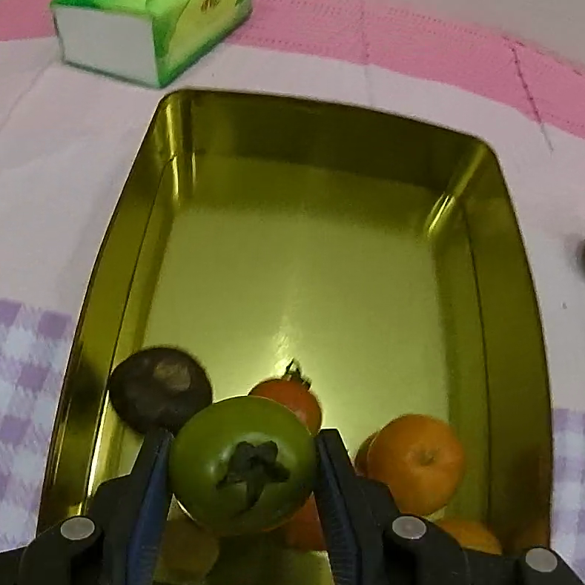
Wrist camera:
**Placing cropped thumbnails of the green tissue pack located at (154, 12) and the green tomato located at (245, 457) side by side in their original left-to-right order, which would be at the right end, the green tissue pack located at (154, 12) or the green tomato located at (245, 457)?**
the green tomato

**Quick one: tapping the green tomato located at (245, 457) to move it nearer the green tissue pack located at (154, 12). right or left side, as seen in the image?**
right

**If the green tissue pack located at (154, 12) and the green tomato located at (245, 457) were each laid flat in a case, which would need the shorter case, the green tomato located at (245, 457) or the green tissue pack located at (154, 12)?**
the green tomato

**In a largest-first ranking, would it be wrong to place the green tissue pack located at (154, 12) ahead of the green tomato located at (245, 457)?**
no

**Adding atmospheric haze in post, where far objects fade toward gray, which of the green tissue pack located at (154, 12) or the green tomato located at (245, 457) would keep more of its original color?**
the green tomato

